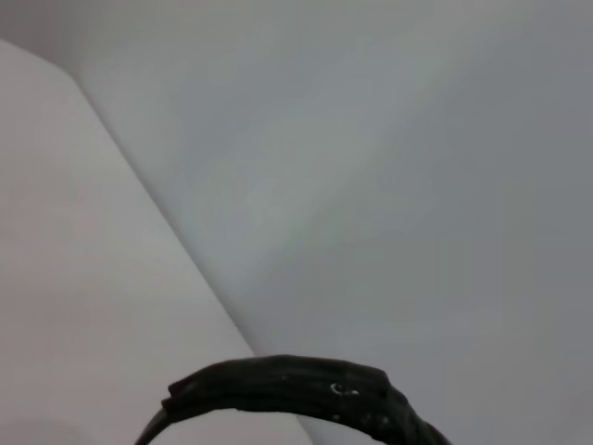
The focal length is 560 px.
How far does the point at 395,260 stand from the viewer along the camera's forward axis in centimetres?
47.6

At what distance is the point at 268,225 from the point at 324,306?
10.1 cm

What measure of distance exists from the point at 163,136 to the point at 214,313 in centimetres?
23.2

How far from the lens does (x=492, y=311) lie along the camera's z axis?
0.43 m

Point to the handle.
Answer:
(296,394)

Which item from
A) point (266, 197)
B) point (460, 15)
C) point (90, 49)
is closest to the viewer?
point (460, 15)

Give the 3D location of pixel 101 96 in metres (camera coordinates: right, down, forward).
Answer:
(-0.254, -0.160, 0.713)

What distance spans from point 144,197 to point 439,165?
0.32 m

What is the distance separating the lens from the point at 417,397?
451 millimetres

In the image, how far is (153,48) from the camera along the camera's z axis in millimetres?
675

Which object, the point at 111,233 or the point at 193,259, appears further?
the point at 193,259

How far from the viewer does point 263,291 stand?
1.775ft

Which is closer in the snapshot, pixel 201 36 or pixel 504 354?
pixel 504 354

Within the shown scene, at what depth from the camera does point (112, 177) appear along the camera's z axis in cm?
60.1

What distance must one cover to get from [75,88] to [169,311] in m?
0.40

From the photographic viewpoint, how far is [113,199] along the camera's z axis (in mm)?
564

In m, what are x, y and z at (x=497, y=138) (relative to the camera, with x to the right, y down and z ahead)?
(0.153, -0.067, 0.445)

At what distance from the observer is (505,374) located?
0.42m
